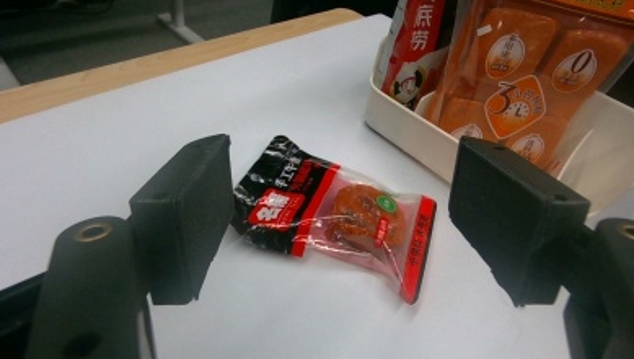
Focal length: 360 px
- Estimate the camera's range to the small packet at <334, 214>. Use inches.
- 10.4in or so.
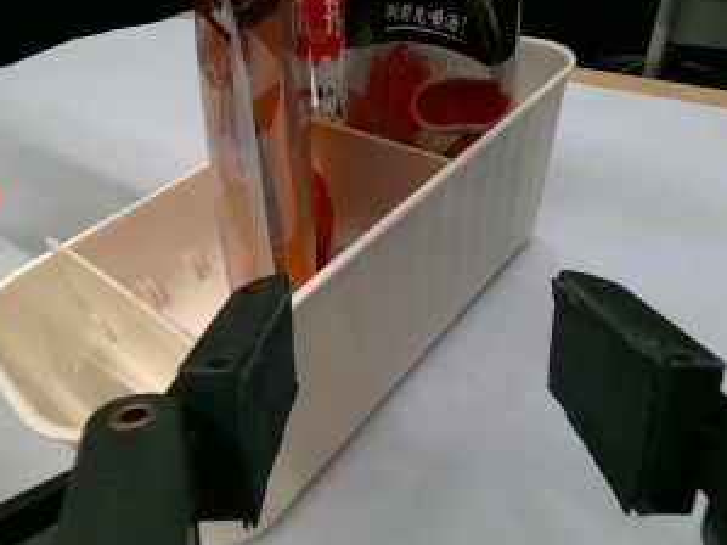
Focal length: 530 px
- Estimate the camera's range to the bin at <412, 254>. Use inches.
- 6.5in or so.
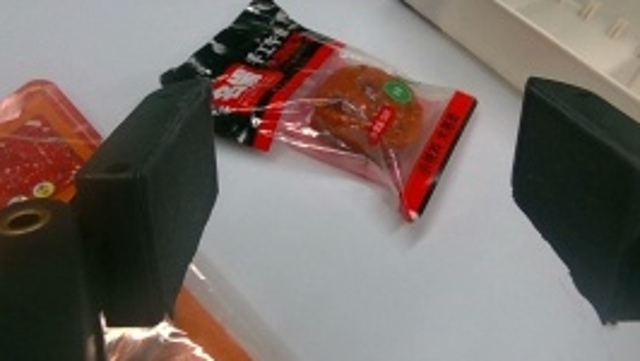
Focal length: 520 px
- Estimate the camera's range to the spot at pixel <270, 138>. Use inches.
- 10.5in or so.
